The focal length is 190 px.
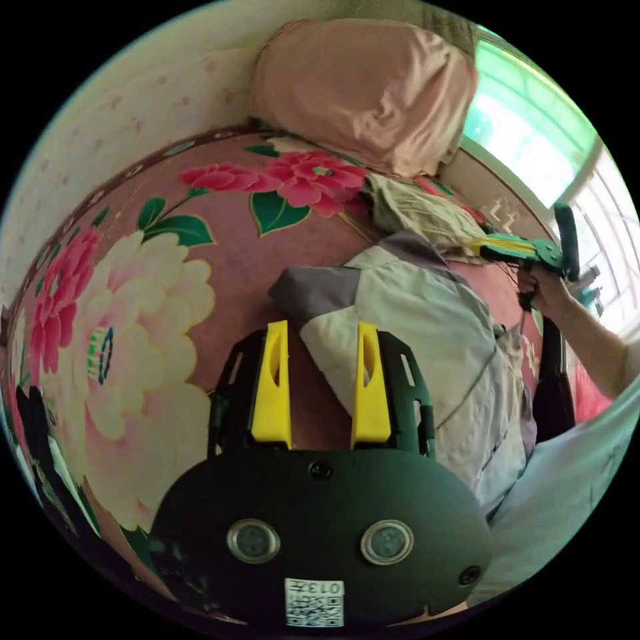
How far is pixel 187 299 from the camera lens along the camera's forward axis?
0.29 metres

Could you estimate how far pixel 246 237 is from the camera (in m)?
0.37

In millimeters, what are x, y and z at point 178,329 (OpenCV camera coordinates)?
(-246, 8, 269)

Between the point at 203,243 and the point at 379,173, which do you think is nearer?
the point at 203,243

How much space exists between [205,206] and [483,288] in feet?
2.80

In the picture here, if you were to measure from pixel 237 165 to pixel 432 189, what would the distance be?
35.73 inches

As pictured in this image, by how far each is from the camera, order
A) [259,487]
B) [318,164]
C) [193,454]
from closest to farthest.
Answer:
[259,487] → [193,454] → [318,164]

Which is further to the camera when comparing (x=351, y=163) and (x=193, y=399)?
(x=351, y=163)

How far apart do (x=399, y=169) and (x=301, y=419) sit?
39.64 inches

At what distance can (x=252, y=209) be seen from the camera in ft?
1.37

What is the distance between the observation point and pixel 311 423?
25.3 centimetres

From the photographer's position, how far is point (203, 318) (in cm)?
28.5

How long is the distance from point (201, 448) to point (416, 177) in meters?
1.29

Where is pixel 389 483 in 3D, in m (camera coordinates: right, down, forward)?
(0.020, 0.046, 0.041)

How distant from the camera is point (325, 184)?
0.53m

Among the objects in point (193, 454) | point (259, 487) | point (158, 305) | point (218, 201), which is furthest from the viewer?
point (218, 201)

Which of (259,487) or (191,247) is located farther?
(191,247)

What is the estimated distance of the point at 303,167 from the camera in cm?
56.3

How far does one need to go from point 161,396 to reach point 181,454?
95 mm

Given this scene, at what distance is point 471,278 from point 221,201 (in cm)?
76.8

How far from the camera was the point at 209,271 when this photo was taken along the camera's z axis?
12.72 inches

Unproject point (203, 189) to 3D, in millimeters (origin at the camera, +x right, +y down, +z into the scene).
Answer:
(-379, -432, 437)

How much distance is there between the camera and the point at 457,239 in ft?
1.30
